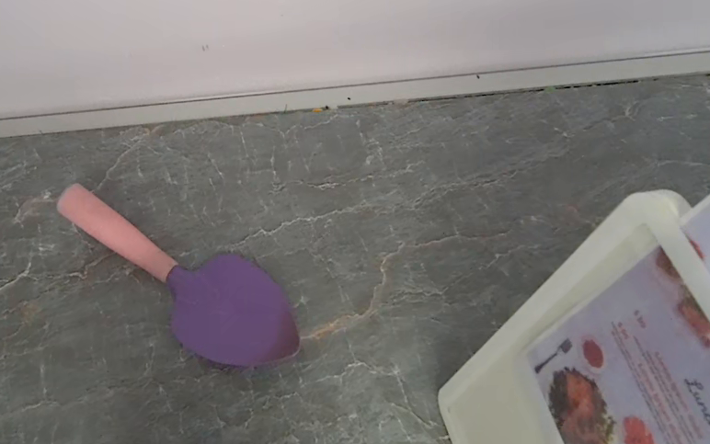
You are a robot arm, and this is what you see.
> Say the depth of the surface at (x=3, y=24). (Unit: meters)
~0.471 meters
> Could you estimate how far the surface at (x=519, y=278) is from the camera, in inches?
~18.0 inches
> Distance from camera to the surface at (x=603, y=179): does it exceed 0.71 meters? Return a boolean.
false
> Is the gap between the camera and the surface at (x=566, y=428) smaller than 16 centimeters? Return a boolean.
false
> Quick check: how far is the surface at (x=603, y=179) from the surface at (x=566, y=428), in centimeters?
~26.1 centimeters
